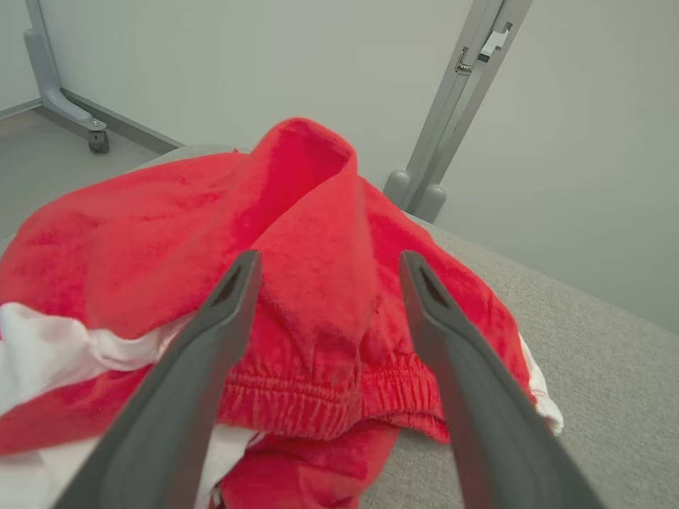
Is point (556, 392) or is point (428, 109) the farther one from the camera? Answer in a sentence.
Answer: Of point (556, 392) and point (428, 109), the one sitting further away is point (428, 109).
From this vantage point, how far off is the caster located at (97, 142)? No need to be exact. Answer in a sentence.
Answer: The distance from the camera to the caster located at (97, 142) is 78 cm.
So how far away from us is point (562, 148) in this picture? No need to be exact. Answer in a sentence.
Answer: The camera is separated from point (562, 148) by 48 cm.
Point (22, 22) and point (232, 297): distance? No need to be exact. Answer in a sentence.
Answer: The segment joining point (22, 22) and point (232, 297) has a length of 106 cm.
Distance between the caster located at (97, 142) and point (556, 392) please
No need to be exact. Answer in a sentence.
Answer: The segment joining the caster located at (97, 142) and point (556, 392) has a length of 98 cm.
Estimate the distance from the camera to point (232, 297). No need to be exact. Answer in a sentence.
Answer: The camera's distance to point (232, 297) comes out to 8 cm.
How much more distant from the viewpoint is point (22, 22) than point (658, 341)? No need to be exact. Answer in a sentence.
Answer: In this image, point (22, 22) is behind point (658, 341) by roughly 43 cm.
